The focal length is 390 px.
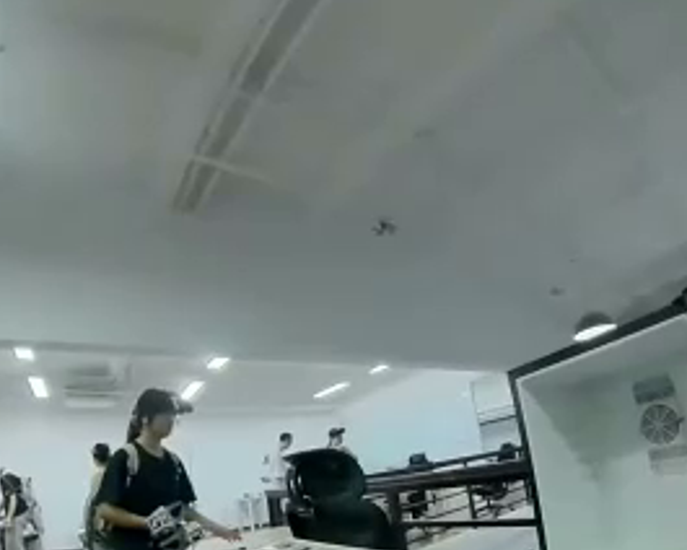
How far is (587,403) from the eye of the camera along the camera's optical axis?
0.752 meters

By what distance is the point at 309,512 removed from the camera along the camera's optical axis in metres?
0.948

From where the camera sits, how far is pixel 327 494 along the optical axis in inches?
37.62

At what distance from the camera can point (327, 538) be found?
2.932ft

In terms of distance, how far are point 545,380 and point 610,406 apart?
176 mm

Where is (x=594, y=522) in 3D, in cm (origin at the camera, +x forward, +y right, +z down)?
(61.9, 53.4, 50.4)

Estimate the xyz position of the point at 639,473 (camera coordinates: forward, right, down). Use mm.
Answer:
(599, 605, 379)

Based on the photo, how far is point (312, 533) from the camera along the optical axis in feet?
3.078

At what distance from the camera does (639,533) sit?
1.826ft

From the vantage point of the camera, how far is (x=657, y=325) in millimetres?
482

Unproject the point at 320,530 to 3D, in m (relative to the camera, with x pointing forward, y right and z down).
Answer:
(0.917, -0.075, 0.686)

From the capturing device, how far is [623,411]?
668mm

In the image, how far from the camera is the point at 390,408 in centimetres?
469.2
